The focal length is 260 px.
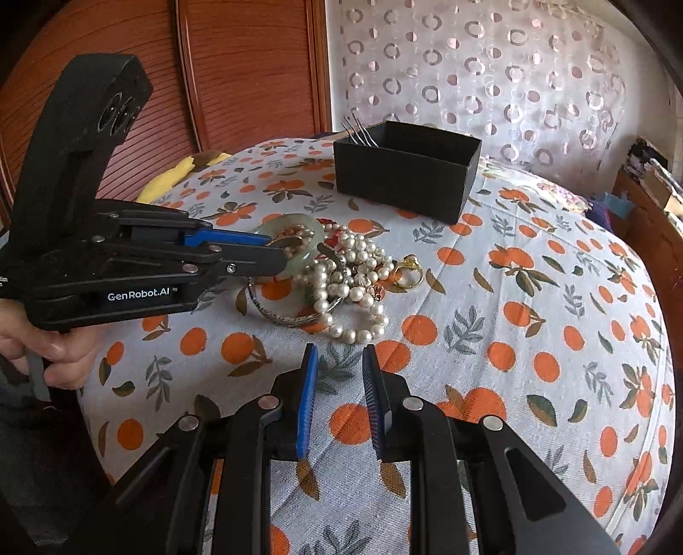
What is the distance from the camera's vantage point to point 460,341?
0.137m

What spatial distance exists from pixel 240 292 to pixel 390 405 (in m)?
0.131

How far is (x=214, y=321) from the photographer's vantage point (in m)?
0.156

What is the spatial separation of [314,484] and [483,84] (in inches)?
85.54

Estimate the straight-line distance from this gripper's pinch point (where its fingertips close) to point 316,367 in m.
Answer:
0.024

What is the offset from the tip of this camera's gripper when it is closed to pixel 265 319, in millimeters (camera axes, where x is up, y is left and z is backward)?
(17, 47, -27)

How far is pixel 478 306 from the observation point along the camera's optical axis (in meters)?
0.152

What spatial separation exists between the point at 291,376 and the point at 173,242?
11.1 cm

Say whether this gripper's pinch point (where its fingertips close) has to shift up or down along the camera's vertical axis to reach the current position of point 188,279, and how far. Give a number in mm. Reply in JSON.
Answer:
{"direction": "up", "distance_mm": 40}

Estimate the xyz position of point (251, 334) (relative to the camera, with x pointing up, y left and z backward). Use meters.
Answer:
(-0.027, 0.053, -0.148)

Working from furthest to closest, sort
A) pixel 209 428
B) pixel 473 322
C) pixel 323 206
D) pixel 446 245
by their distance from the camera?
pixel 323 206
pixel 446 245
pixel 473 322
pixel 209 428

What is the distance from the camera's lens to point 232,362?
13.6cm

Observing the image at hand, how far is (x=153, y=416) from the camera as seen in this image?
0.358ft

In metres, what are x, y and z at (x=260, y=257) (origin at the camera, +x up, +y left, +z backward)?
(0.017, 0.045, -0.141)

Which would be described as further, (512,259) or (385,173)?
(385,173)

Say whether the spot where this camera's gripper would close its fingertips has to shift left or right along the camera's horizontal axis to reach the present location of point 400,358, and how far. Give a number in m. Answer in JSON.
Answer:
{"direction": "right", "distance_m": 0.031}

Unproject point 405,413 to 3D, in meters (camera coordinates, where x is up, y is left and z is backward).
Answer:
(-0.039, -0.020, -0.074)

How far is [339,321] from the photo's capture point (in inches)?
5.99

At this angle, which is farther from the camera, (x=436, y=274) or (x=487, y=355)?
(x=436, y=274)

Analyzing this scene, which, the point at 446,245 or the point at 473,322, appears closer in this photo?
the point at 473,322

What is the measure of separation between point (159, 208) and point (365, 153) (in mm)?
172

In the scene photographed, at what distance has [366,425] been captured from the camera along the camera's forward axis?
11.0 centimetres

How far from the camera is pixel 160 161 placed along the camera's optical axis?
652 mm

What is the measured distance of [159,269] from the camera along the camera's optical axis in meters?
0.085

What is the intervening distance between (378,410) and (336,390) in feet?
0.161

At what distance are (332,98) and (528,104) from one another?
164.7cm

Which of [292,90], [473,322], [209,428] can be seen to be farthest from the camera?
[292,90]
